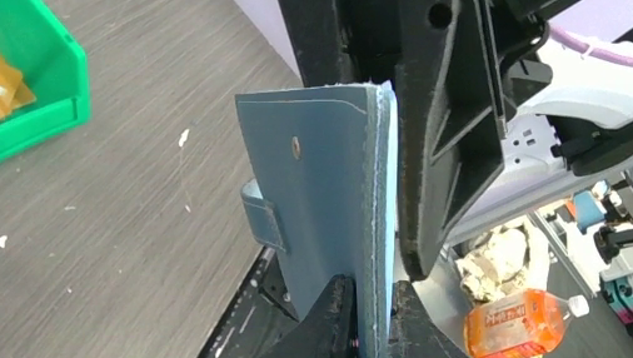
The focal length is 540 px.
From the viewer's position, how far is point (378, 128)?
0.354 ft

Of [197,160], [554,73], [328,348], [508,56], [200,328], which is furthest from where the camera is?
[197,160]

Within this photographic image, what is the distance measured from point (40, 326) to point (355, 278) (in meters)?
0.399

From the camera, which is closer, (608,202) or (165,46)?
(165,46)

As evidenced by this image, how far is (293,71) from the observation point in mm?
868

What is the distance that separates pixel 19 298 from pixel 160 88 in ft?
0.960

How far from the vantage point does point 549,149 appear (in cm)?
52.0

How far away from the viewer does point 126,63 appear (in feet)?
2.065

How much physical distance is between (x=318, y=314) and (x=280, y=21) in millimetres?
787

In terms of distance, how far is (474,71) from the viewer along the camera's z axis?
190 millimetres

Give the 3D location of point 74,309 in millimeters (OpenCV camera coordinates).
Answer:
(-199, 109, 464)

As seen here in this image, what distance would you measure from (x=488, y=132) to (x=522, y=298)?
714 mm

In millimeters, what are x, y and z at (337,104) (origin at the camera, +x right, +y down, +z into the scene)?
(5, -16, 119)

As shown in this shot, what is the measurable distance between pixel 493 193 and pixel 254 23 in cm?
47.6

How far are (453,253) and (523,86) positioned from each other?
27.58 inches

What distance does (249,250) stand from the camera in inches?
24.85

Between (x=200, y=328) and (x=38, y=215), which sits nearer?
(x=38, y=215)

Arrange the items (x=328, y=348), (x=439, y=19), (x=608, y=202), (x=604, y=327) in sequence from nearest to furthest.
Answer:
(x=328, y=348) → (x=439, y=19) → (x=608, y=202) → (x=604, y=327)

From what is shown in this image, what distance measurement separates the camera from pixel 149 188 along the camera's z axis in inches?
22.56

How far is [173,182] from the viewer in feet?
1.966

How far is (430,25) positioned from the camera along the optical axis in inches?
6.55

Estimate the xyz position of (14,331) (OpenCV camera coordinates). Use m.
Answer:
(-0.227, 0.116, 0.424)

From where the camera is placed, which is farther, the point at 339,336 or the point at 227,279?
the point at 227,279
